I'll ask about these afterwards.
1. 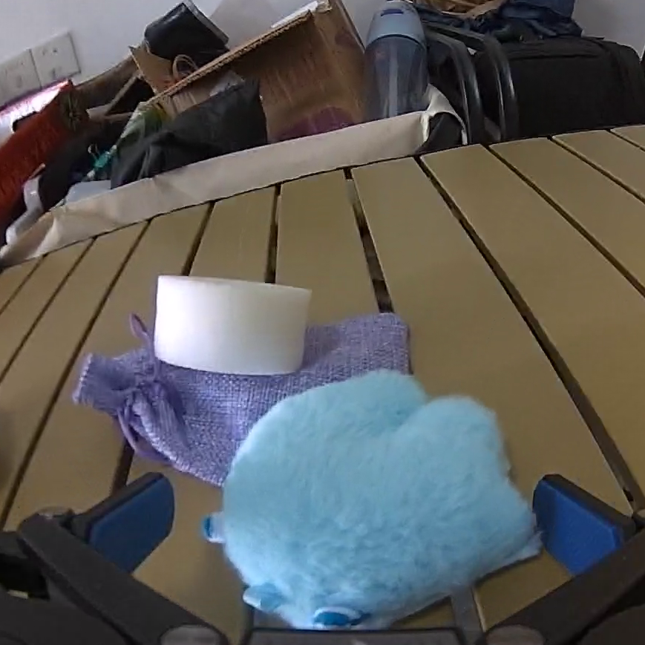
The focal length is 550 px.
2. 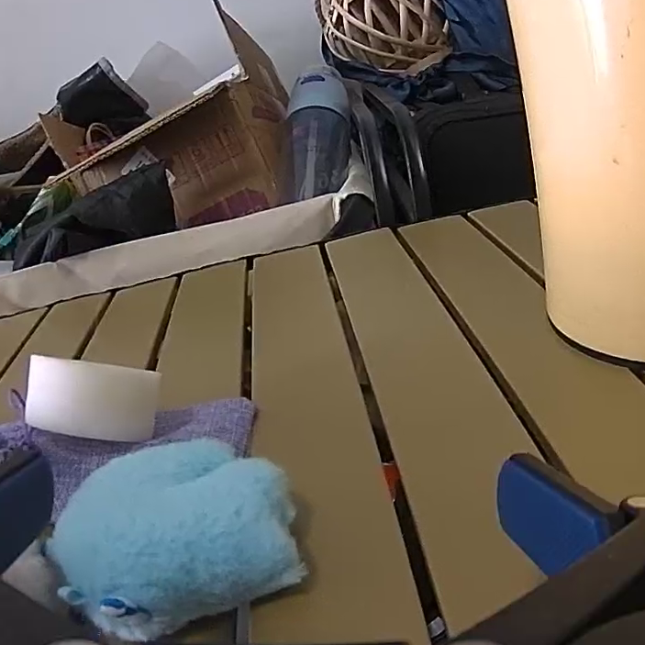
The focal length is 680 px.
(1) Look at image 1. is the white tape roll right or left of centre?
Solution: left
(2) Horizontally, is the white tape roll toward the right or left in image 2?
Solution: left
